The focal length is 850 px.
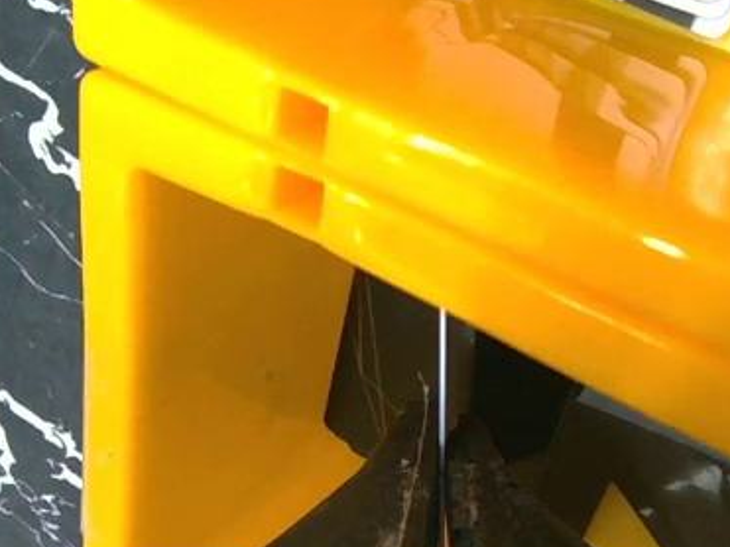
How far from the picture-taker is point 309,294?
0.572ft

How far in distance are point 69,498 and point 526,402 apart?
198 mm

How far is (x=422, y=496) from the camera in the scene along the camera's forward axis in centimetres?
10.3

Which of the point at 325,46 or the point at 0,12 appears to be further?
the point at 0,12

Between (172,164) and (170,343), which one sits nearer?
(172,164)

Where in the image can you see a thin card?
(441, 361)

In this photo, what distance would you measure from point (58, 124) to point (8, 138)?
0.071ft

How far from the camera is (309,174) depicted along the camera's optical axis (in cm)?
10.0

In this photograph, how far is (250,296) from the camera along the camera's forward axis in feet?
0.500

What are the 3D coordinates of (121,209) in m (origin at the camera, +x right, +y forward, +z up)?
(-0.032, 0.118, 0.008)

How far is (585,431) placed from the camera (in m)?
0.181

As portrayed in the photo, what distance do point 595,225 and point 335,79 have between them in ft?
0.107

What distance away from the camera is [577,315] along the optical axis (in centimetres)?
8.8

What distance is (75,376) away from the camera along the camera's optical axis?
27.9 cm

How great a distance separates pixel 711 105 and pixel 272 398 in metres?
0.105

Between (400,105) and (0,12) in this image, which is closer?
(400,105)

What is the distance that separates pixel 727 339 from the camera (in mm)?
80

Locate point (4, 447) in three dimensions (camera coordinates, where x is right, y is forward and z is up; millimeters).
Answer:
(-130, 320, -64)
